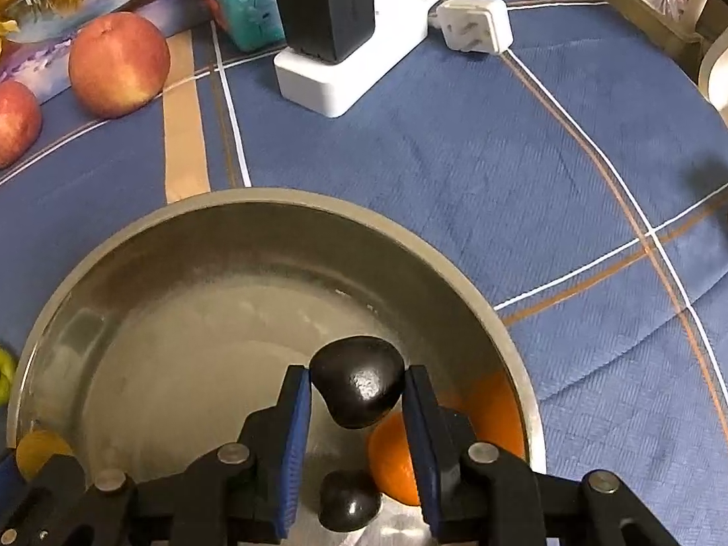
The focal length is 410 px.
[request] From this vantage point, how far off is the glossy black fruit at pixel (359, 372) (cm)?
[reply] around 11.0 centimetres
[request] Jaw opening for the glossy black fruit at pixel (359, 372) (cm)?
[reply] around 2.6 centimetres
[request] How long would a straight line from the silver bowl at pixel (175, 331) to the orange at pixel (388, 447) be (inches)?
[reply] around 4.4 inches
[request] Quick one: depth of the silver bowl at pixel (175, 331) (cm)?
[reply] around 17.8 centimetres
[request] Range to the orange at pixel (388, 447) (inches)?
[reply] around 5.1 inches
